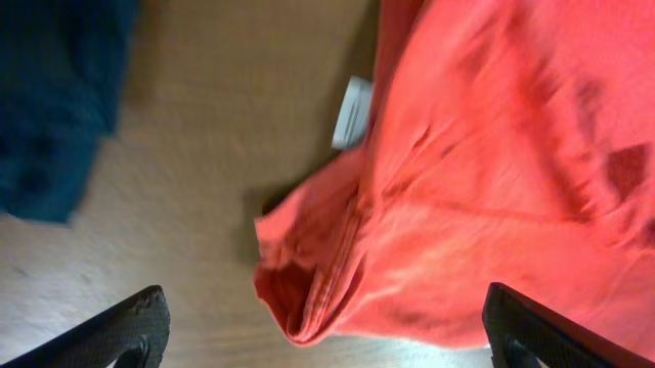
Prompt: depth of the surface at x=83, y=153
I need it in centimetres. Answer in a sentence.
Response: From the viewpoint of this photo, the surface at x=83, y=153 is 15.4 centimetres away.

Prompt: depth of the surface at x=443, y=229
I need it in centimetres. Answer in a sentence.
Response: From the viewpoint of this photo, the surface at x=443, y=229 is 20.9 centimetres away.

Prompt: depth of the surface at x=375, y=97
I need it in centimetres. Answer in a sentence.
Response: From the viewpoint of this photo, the surface at x=375, y=97 is 17.6 centimetres away.

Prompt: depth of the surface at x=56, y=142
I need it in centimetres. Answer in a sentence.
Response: From the viewpoint of this photo, the surface at x=56, y=142 is 14.6 centimetres away.

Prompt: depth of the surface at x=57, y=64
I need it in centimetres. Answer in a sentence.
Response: From the viewpoint of this photo, the surface at x=57, y=64 is 11.7 centimetres away.

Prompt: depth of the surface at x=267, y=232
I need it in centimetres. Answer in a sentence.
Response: From the viewpoint of this photo, the surface at x=267, y=232 is 18.7 centimetres away.

